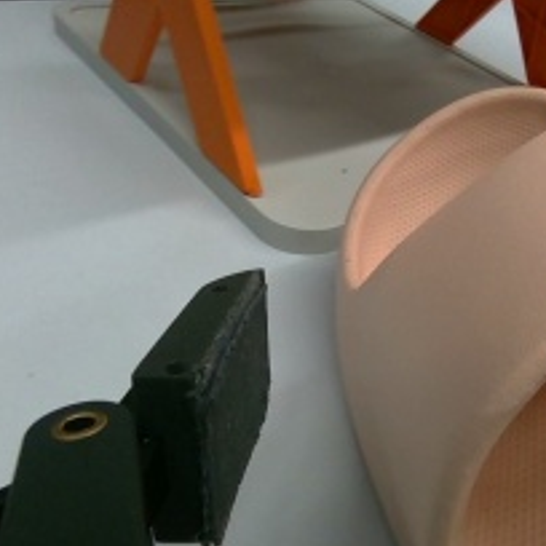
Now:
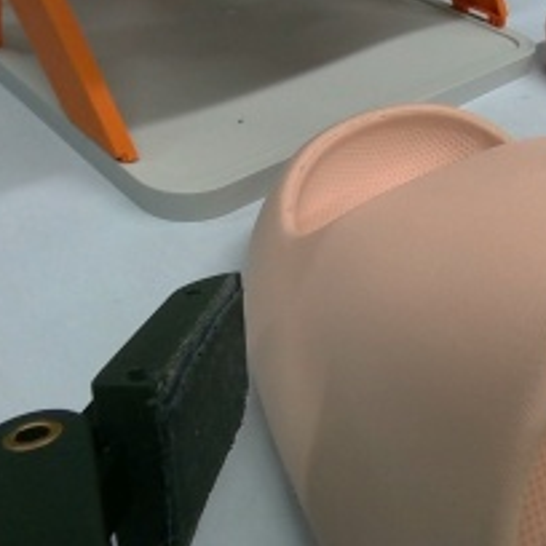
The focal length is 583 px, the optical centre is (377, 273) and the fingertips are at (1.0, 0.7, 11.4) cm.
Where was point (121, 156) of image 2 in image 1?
[249, 190]
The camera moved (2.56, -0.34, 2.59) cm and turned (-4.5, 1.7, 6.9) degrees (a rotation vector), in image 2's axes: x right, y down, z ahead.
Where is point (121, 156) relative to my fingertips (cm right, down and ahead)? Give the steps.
Match in image 1: (249, 190)
Lens distortion: small
Corrected for the turn = (249, 190) rotated by (4.5, -1.7, -6.9) degrees = (217, 159)
Shift in x = 217 - 121 = 96 px
Pixels from centre = 217 - 377 = -160 px
Depth = (focal length * move right - pixels from centre * move ahead) / shift = (583 * 2.56 - (-160) * 2.59) / 96 = (1492.48 - (-414.4)) / 96 = 1906.88 / 96 = 19.9 cm
Right of the camera = (x - centre x) * depth / focal length = (121 - 377) * 19.9 / 583 = -8.7 cm
Down from the camera = (y - centre y) * depth / focal length = (156 - 273) * 19.9 / 583 = -4.0 cm
Offset = (right, down, depth) - fingertips = (-8.7, -4.0, 19.9) - (1.0, 0.7, 11.4) = (-9.7, -4.7, 8.5) cm
Between the fingers? no
